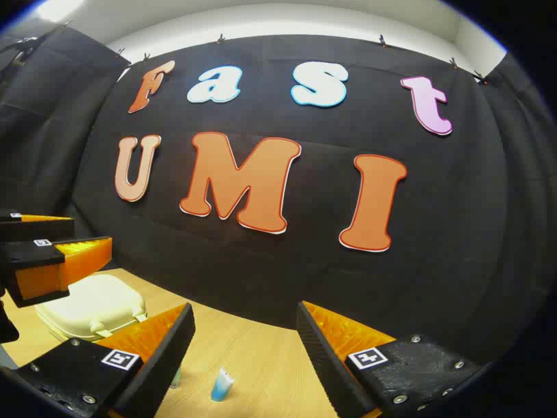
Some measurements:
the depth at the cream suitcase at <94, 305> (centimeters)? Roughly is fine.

28 centimeters

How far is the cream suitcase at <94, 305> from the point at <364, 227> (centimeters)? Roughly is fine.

70 centimeters

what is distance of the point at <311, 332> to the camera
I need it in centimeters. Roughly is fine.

11 centimeters

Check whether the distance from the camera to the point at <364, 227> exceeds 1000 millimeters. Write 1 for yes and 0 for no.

0

